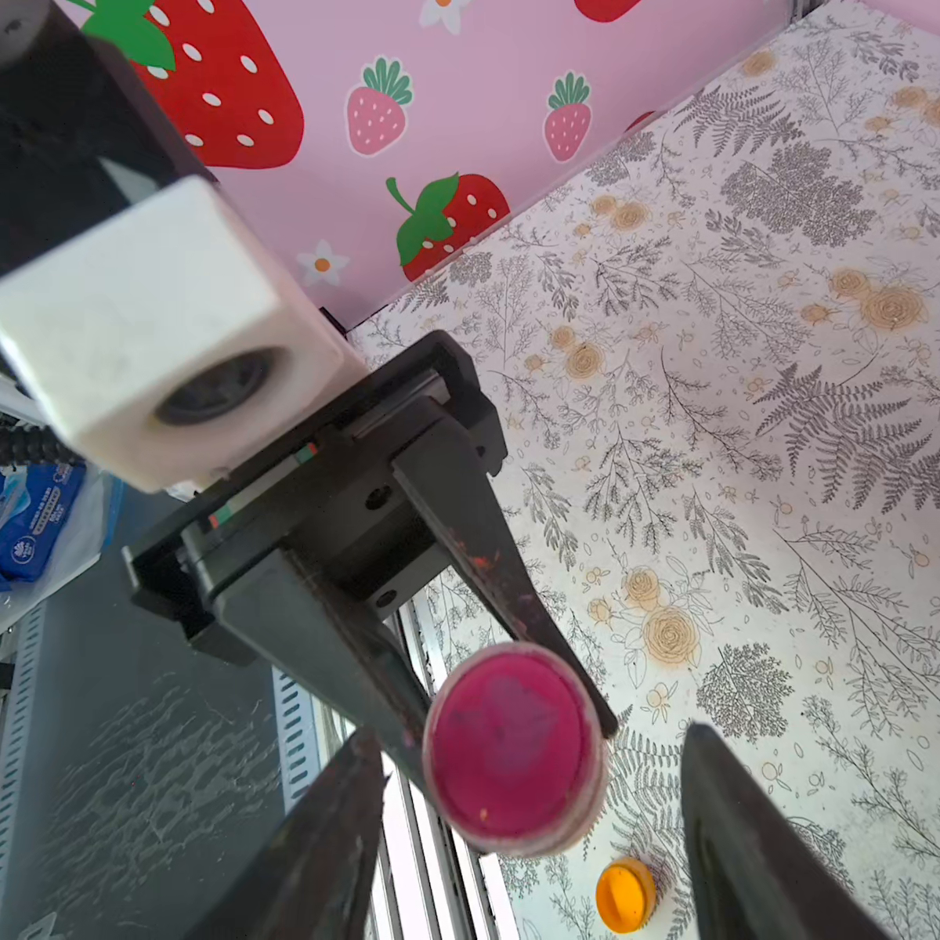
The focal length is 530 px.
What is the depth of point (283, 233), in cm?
64.5
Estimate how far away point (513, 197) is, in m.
0.720
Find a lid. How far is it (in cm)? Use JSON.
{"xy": [626, 896], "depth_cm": 31.9}
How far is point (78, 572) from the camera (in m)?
0.679
